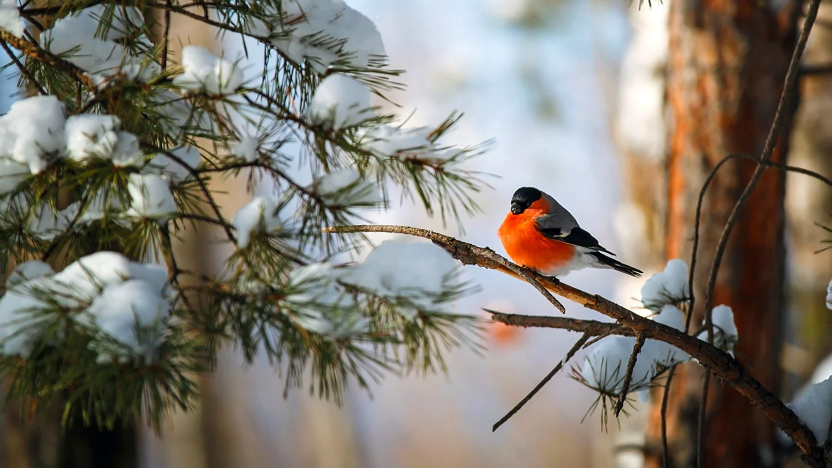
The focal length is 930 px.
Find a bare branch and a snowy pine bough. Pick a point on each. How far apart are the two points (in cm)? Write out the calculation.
Bare branch: pixel (624, 319), depth ≈ 77.9 cm
Snowy pine bough: pixel (651, 352), depth ≈ 84.1 cm
Offset across the image ≈ 5.5 cm
Depth offset = 84.1 - 77.9 = 6.2 cm
Total distance = sqrt(offset across the image^2 + depth offset^2) = sqrt(5.5^2 + 6.2^2) = 8.3 cm
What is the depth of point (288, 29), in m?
0.826
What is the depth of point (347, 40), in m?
0.842
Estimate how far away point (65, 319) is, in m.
0.675
